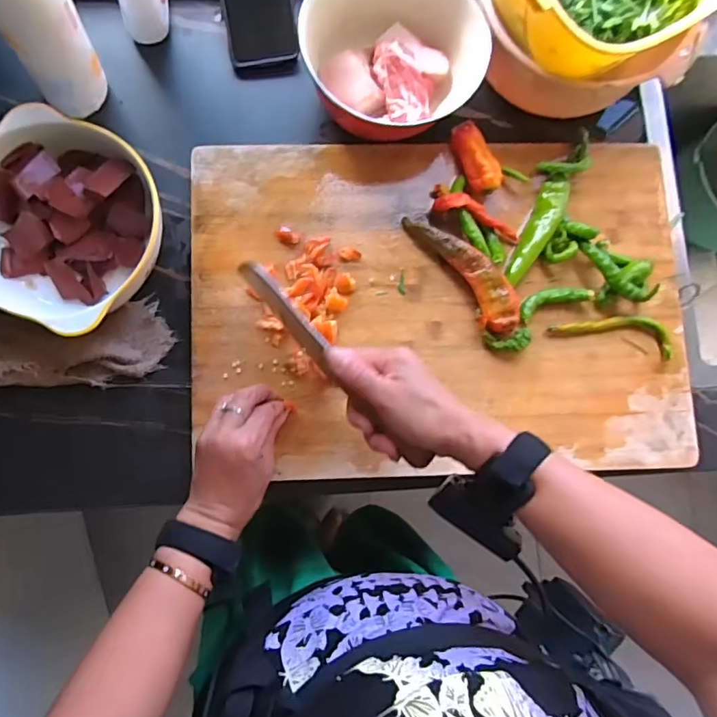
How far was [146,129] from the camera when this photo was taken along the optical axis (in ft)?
1.777

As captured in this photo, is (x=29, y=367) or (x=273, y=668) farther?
(x=29, y=367)

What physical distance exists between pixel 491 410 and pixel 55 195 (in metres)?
0.464

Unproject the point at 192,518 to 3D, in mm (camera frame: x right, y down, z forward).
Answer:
(-139, 129, 404)

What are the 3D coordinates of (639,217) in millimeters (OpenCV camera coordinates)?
(282, -146, 585)

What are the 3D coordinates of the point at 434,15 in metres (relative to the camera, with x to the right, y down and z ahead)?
(0.069, -0.348, 0.548)

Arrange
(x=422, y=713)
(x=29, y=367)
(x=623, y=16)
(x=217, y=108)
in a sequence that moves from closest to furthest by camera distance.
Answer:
(x=422, y=713) → (x=29, y=367) → (x=623, y=16) → (x=217, y=108)

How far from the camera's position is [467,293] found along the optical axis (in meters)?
0.538

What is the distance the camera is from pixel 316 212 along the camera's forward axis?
0.527m

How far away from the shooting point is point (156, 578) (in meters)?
0.367

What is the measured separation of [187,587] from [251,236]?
1.066ft

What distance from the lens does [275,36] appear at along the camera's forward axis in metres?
0.545

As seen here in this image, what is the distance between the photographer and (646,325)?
0.561 m

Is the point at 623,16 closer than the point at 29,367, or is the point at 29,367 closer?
the point at 29,367

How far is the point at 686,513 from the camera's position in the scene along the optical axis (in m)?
1.354

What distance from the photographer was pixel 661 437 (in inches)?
21.83

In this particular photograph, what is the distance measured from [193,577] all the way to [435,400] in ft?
0.742

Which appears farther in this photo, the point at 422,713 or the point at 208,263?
the point at 208,263

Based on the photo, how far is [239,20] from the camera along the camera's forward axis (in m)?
0.537

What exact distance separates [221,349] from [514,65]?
40.6 centimetres

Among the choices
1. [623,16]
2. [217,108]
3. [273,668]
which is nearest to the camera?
[273,668]

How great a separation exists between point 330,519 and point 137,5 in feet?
3.267

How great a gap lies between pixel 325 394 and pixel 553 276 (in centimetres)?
26.7
